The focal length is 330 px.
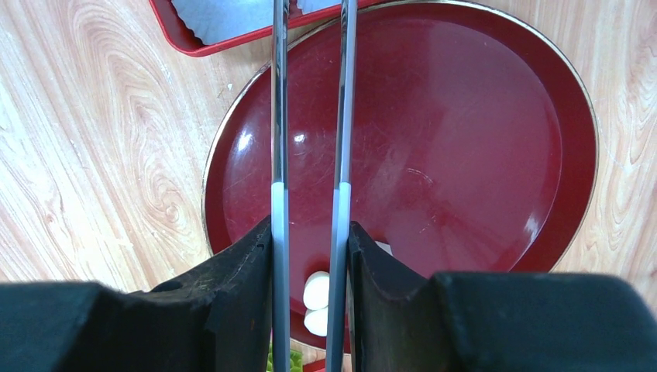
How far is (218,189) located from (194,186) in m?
0.022

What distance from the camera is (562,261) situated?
1.063 ft

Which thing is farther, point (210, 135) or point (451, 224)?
point (451, 224)

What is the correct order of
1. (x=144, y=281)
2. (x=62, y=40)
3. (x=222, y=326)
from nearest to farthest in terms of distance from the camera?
(x=222, y=326), (x=62, y=40), (x=144, y=281)

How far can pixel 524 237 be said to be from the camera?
0.303 m

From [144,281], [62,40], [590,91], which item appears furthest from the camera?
[144,281]

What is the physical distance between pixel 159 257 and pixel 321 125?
0.177 meters

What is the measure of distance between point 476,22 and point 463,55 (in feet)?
0.070

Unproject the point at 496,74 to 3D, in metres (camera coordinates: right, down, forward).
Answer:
(0.123, -0.079, 0.237)

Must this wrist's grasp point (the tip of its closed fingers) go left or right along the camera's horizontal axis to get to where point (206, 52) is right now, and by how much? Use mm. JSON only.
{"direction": "left", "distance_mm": 53}

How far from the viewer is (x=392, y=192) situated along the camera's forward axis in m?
0.270

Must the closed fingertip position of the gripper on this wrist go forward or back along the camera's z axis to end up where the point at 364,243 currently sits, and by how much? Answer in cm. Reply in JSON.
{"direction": "back", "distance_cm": 3.8}

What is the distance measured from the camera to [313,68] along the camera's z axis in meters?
0.223

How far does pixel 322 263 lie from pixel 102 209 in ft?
0.598

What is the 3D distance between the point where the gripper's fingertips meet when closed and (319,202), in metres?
0.118

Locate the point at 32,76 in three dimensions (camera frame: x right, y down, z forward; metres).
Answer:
(-0.190, -0.070, 0.213)

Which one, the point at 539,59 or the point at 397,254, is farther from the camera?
the point at 397,254

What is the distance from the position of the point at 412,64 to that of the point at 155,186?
0.686ft

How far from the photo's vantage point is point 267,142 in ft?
0.794

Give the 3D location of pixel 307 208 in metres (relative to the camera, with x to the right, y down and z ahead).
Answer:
(-0.014, 0.020, 0.269)

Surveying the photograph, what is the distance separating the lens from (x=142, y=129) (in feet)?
0.769

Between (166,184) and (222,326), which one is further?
(166,184)

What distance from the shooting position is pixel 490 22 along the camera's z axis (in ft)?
0.687

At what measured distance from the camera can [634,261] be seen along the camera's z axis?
1.092ft

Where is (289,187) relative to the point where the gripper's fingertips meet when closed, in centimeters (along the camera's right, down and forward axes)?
(-2.2, -1.5, 11.0)

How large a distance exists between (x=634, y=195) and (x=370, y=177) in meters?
0.246

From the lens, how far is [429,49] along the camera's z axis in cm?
22.5
